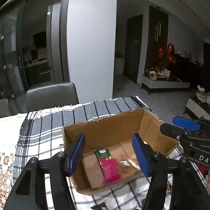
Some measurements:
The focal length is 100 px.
### Where along the depth axis is the spot at [81, 109], counting from the camera, in centimetres?
52.4 cm.

### the depth at the green snack packet seen at [103, 153], in centimetres?
29.2 cm.

### Identify whichever of the spot at [124, 155] and the blurred pink packet seen at [111, 169] lies farther from the camera.
The spot at [124, 155].

